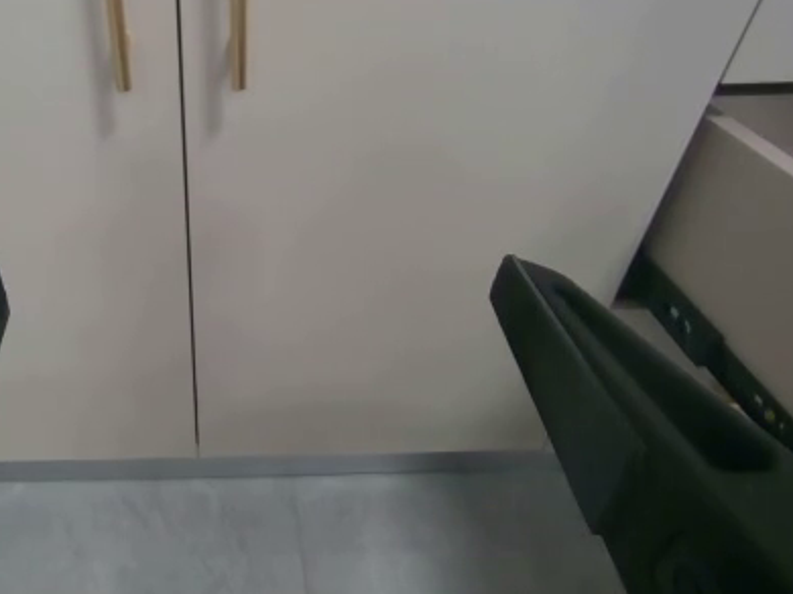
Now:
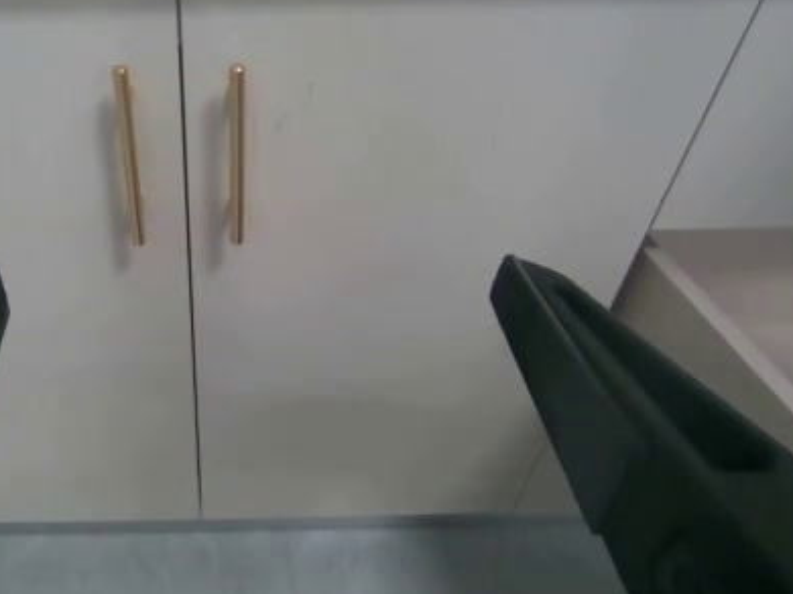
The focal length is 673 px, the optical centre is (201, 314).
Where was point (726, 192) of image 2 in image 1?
out of view
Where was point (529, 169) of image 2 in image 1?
[583, 2]
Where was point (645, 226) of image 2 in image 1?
[714, 82]
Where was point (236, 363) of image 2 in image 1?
[238, 260]
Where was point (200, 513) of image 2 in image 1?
[197, 453]
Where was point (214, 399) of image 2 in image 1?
[213, 307]
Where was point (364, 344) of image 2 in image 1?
[384, 237]
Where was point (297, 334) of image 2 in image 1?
[308, 223]
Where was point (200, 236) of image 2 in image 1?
[196, 92]
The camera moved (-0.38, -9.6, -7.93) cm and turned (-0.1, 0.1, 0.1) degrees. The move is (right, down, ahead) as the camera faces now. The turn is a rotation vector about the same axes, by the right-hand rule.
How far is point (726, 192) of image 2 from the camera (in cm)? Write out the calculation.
In image 1: out of view, so can't triangulate
Depth by eye ≈ 53.7 cm
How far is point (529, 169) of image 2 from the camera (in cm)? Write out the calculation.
In image 1: (583, 2)
Lens distortion: small
Corrected for the turn = (583, 2) rotated by (0.1, -0.1, -0.1) degrees = (581, 0)
Parallax in y = 0 - 169 = -169 px
Pixels from centre = 0 - 314 = -314 px
Depth = (focal length · move down - pixels from centre · move ahead) / parallax = (673 · (-9.6) - (-314) · (-7.93)) / (-169) = (-6460.8 - 2490.02) / (-169) = -8950.82 / (-169) = 53.0 cm
